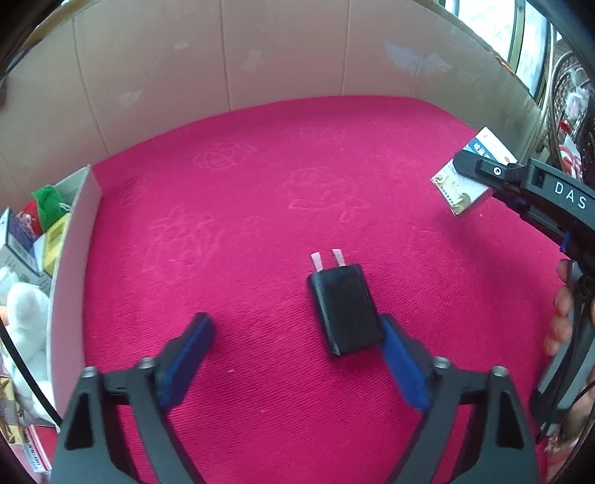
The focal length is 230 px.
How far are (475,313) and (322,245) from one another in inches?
5.04

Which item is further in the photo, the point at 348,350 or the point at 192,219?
the point at 192,219

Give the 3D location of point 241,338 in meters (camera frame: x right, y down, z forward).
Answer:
(-0.030, 0.049, 0.121)

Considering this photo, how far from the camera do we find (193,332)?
0.301 feet

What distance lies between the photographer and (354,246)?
0.158 m

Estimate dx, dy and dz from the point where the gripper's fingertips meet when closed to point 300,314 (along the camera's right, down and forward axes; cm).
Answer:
(0.4, 0.2, -0.1)

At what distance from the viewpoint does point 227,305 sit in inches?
5.19

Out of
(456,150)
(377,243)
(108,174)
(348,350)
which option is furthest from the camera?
(456,150)

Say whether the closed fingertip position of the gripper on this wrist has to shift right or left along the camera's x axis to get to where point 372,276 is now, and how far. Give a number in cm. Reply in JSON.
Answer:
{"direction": "right", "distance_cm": 5.1}

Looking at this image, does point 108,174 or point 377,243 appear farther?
point 108,174

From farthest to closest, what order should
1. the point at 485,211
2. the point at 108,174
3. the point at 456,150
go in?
the point at 456,150
the point at 108,174
the point at 485,211

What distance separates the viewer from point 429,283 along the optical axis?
0.141 meters

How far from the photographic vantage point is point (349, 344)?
9.6 centimetres

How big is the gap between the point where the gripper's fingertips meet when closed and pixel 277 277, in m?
0.025

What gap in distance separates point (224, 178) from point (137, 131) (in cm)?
22.9

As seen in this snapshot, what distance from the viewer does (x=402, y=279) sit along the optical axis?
0.470 feet

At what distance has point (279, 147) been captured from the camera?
23.6 cm

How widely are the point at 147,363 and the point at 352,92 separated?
1.802ft

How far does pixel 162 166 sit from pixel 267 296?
0.678 ft

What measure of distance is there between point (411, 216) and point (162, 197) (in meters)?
0.229

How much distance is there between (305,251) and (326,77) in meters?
0.403

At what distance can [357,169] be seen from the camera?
0.213 metres

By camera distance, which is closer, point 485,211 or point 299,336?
point 299,336

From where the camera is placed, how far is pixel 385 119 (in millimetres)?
309

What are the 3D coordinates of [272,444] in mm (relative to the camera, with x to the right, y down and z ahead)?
(-11, 99, 87)

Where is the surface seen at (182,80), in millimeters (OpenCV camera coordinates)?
(-170, -261, 246)

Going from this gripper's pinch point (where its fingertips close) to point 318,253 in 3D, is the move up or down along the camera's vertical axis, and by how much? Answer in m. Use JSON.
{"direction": "up", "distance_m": 0.033}
